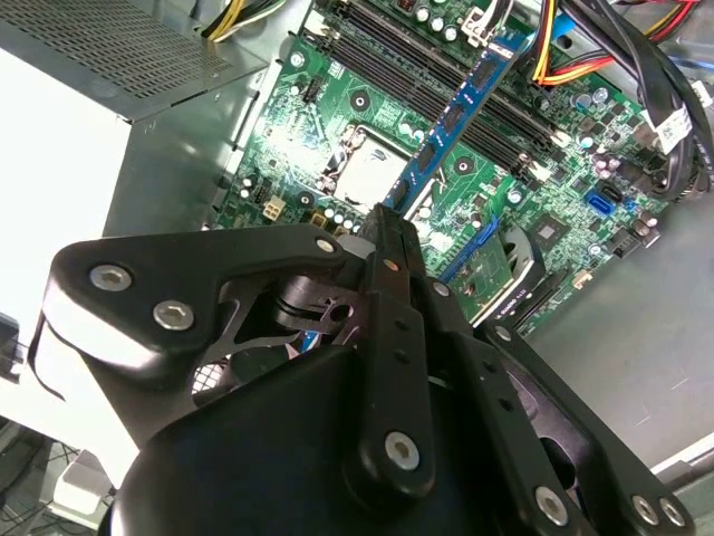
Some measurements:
The surface at <616, 164> farther than the surface at <555, 400> by? 147 mm
Calculate the distance from the surface at <308, 485> to the surface at <463, 68>. 235 mm
Kindly provide the distance between the surface at <618, 352> and the surface at <555, 400>. 183 mm
What depth would a depth sensor at the camera report for the surface at <123, 84>? 156 mm
Given the surface at <308, 485> and the surface at <618, 352>, return the one farther from the camera. the surface at <618, 352>
